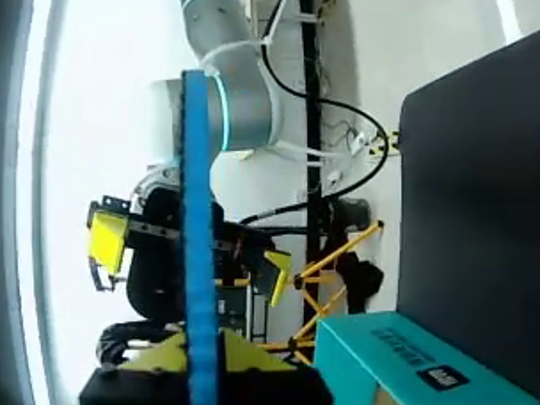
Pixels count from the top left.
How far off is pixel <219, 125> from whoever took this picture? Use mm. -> 418 mm
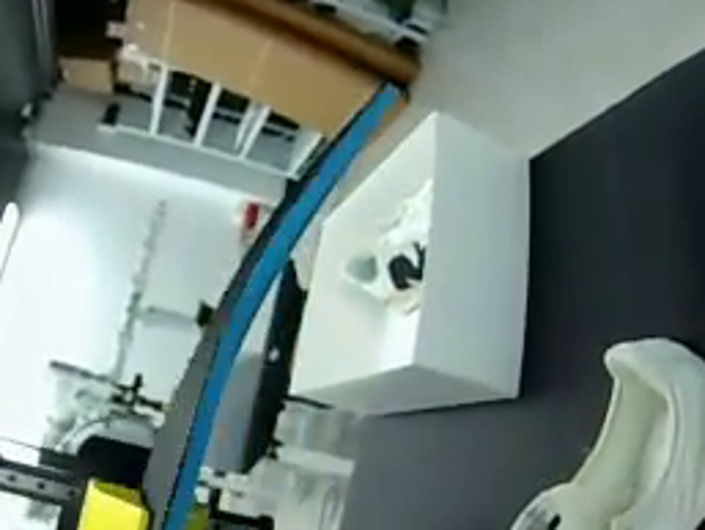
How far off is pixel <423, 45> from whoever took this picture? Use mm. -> 3503 mm
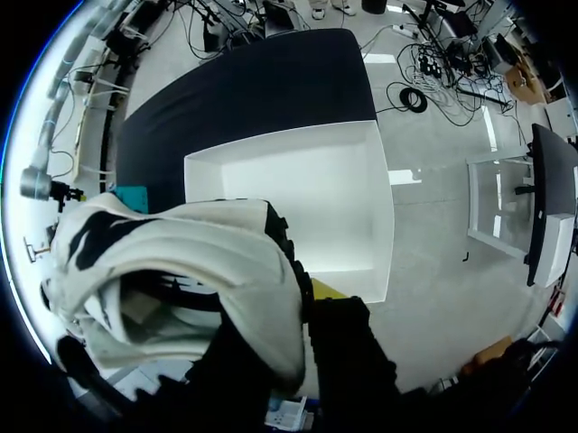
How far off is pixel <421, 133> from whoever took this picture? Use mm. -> 963 mm
